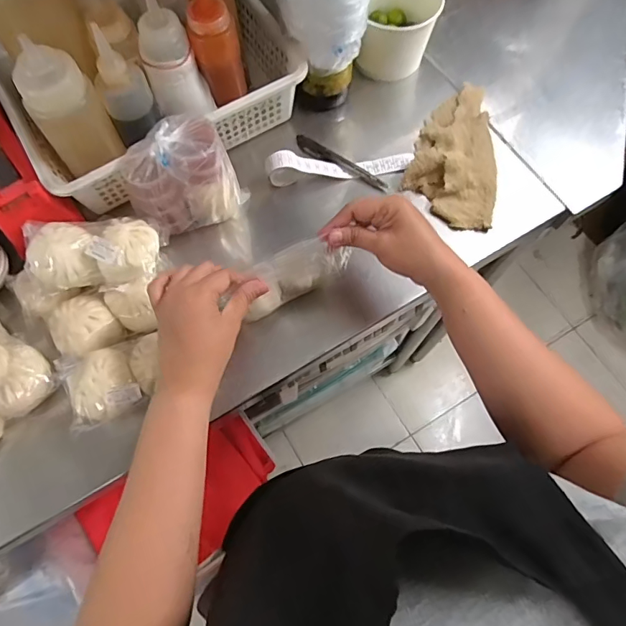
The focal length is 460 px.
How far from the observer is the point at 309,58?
1.681 feet

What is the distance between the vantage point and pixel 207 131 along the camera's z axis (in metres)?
0.440

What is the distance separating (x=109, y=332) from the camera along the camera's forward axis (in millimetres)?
458

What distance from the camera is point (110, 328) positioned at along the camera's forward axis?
0.459m

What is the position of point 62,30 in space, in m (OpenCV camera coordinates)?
(-0.234, -0.262, 0.428)

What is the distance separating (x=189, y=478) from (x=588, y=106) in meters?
0.660

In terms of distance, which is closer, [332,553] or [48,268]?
[332,553]

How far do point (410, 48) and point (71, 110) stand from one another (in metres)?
0.403

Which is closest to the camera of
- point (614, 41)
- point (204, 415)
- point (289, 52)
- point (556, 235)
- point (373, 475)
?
point (373, 475)

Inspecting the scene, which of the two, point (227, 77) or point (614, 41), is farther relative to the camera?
point (614, 41)

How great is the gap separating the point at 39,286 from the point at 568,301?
4.473 feet

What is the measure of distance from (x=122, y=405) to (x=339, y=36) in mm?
437

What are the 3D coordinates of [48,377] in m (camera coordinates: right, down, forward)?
(-0.264, 0.065, 0.447)

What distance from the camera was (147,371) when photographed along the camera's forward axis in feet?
1.400

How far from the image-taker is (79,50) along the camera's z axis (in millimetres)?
444

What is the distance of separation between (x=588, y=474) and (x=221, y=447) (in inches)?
19.23

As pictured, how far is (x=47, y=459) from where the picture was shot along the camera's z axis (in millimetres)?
581

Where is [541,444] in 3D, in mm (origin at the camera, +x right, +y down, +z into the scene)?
(197, 114, 397)

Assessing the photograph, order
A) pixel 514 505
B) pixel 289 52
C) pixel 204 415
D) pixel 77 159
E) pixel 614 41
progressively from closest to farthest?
pixel 514 505 → pixel 204 415 → pixel 77 159 → pixel 289 52 → pixel 614 41

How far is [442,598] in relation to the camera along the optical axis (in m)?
0.220

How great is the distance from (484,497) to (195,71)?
18.72 inches

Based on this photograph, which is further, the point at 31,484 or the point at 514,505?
the point at 31,484

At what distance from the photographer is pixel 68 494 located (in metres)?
0.610
